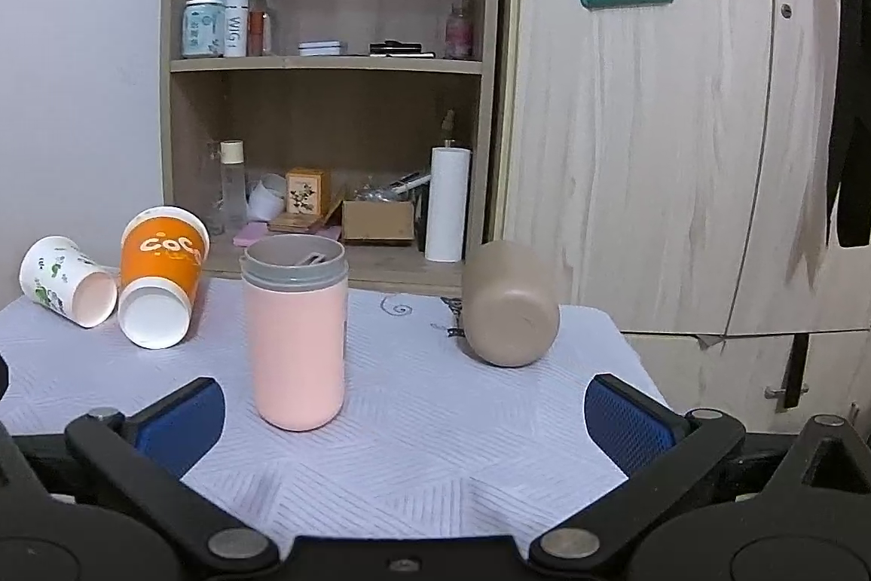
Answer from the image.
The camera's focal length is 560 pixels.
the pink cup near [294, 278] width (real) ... 2.3in
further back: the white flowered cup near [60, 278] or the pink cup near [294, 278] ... the white flowered cup
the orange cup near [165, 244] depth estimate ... 17.9in
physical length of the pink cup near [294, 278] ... 4.8in
